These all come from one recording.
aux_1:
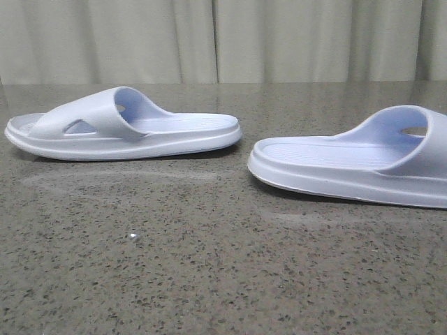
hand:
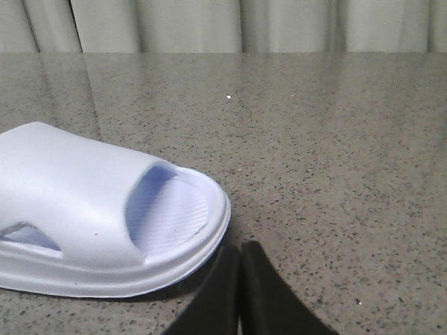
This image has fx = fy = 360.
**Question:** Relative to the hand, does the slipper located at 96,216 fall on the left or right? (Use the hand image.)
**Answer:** left

